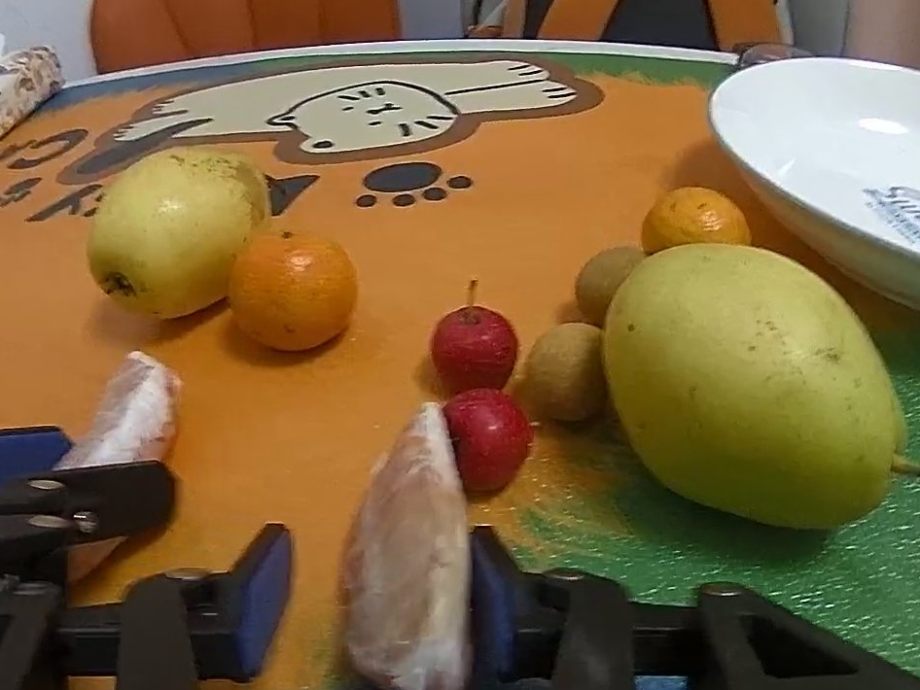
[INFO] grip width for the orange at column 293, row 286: 0.042 m
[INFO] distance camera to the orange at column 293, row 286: 0.228 m
